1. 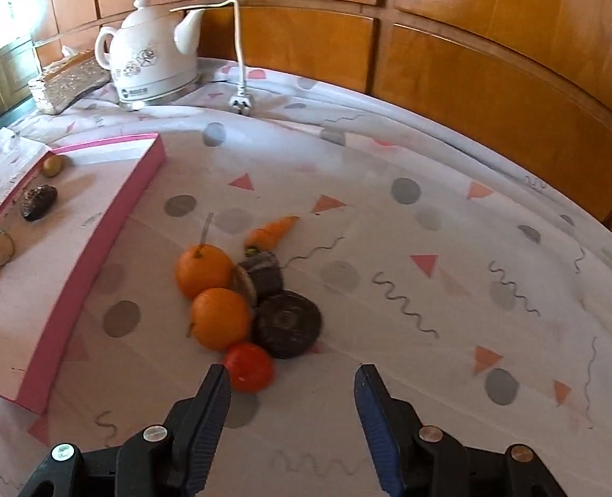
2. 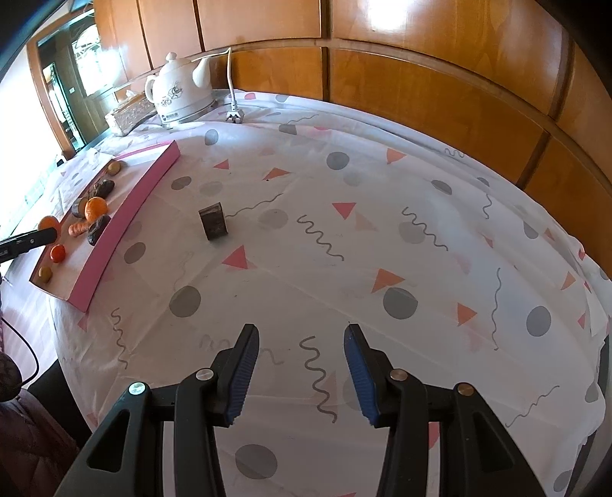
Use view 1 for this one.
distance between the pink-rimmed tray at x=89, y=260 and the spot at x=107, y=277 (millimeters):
21
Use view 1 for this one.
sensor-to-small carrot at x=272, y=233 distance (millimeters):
253
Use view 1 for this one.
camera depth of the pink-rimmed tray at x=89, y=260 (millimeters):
211
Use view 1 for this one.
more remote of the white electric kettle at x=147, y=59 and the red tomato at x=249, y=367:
white electric kettle
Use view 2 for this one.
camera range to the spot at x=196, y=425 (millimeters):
49
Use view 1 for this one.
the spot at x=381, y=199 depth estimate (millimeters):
310
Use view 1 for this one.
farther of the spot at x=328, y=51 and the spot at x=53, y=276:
spot at x=328, y=51
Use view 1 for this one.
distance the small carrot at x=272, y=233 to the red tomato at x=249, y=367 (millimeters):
114
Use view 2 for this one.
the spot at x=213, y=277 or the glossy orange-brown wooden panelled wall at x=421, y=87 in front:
spot at x=213, y=277
